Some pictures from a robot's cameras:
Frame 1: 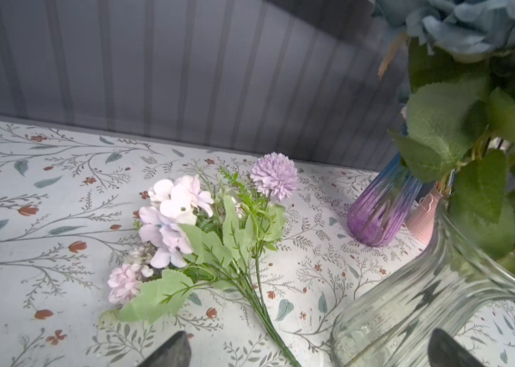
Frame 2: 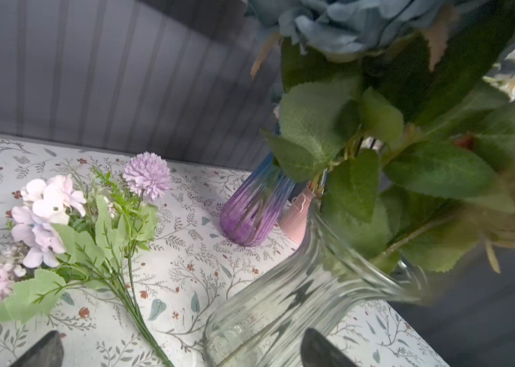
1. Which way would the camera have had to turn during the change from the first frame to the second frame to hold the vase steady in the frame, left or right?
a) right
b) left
b) left
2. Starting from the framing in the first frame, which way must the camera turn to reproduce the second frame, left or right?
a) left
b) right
b) right
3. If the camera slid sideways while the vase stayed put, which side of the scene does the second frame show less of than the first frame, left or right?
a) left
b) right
a) left
